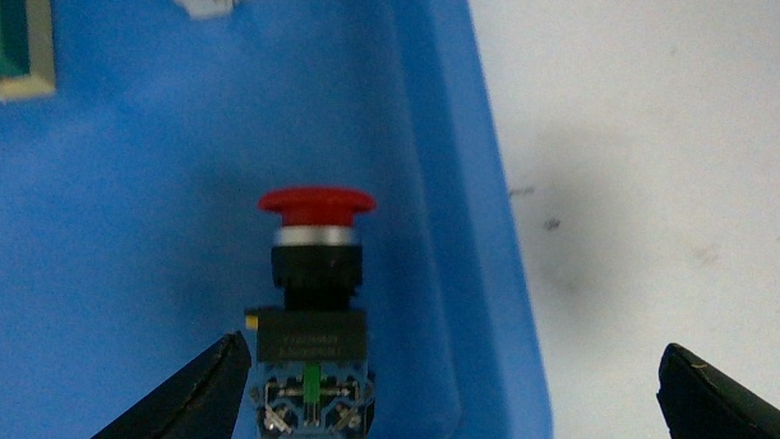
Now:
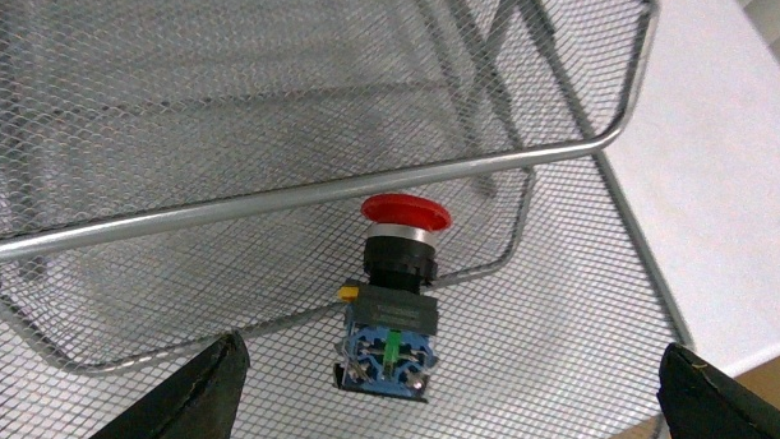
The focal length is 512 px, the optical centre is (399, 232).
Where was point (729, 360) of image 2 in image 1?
out of view
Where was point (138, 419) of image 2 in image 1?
on the gripper
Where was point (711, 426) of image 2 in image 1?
on the gripper
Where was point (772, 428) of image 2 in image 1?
on the gripper
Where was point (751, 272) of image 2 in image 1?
out of view
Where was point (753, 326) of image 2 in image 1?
out of view
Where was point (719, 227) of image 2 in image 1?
out of view
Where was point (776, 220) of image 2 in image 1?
out of view
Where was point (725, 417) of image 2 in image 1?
on the gripper
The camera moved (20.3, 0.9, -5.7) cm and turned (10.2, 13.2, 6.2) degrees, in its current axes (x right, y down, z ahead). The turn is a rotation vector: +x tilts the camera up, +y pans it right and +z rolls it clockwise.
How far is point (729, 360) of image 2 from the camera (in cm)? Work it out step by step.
In image 1: out of view, so can't triangulate
Depth: about 31.8 cm
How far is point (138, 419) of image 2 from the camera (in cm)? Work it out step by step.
In image 1: it moves with the camera, so can't triangulate
Depth: about 7.5 cm
